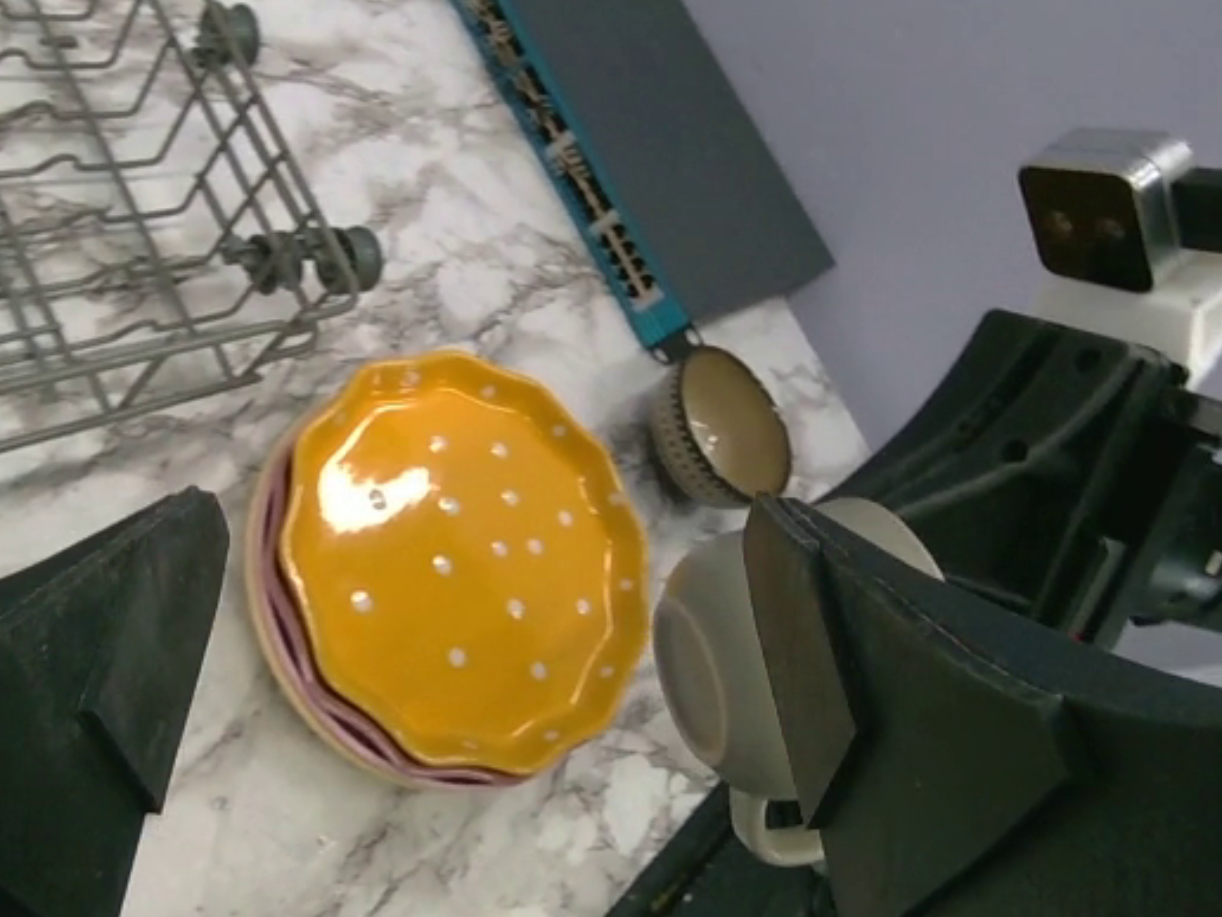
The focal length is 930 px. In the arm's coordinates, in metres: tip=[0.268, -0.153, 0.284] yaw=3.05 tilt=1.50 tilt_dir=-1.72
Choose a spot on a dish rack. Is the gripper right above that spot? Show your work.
Dish rack: at (39, 216)
Where the gripper would land: (34, 798)
Gap right in the picture: about -0.068 m
Gap up in the picture: about 0.237 m
Picture right, in the arm's axes = (cos(yaw), sin(yaw)) = (cos(3.05), sin(3.05)) = (-0.996, 0.091)
Picture up, in the arm's axes = (-sin(yaw), cos(yaw)) = (-0.091, -0.996)
Move = gap right * picture right + gap up * picture up = -0.068 * (-0.996, 0.091) + 0.237 * (-0.091, -0.996) = (0.046, -0.242) m
Target = tip + move = (0.268, -0.153) + (0.046, -0.242) = (0.314, -0.395) m
Length of the move = sqrt(0.046^2 + (-0.242)^2) = 0.246 m
Lined up (within 0.02 m)? 0.246 >= 0.02, so no
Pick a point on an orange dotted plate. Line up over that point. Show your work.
Orange dotted plate: at (465, 548)
Where the gripper would land: (34, 798)
Gap right in the picture: about 0.146 m
Gap up in the picture: about 0.121 m
Picture right, in the arm's axes = (cos(yaw), sin(yaw)) = (cos(3.05), sin(3.05)) = (-0.996, 0.091)
Picture up, in the arm's axes = (-sin(yaw), cos(yaw)) = (-0.091, -0.996)
Move = gap right * picture right + gap up * picture up = 0.146 * (-0.996, 0.091) + 0.121 * (-0.091, -0.996) = (-0.156, -0.107) m
Target = tip + move = (0.268, -0.153) + (-0.156, -0.107) = (0.112, -0.260) m
Length of the move = sqrt((-0.156)^2 + (-0.107)^2) = 0.189 m
Already lined up (within 0.02 m)? 0.189 >= 0.02, so no
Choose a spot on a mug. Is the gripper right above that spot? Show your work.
Mug: at (709, 655)
Where the gripper would land: (34, 798)
Gap right in the picture: about 0.077 m
Gap up in the picture: about 0.000 m
Picture right, in the arm's axes = (cos(yaw), sin(yaw)) = (cos(3.05), sin(3.05)) = (-0.996, 0.091)
Picture up, in the arm's axes = (-sin(yaw), cos(yaw)) = (-0.091, -0.996)
Move = gap right * picture right + gap up * picture up = 0.077 * (-0.996, 0.091) + 0.000 * (-0.091, -0.996) = (-0.077, 0.007) m
Target = tip + move = (0.268, -0.153) + (-0.077, 0.007) = (0.191, -0.146) m
Length of the move = sqrt((-0.077)^2 + 0.007^2) = 0.077 m
Lined up (within 0.02 m)? 0.077 >= 0.02, so no
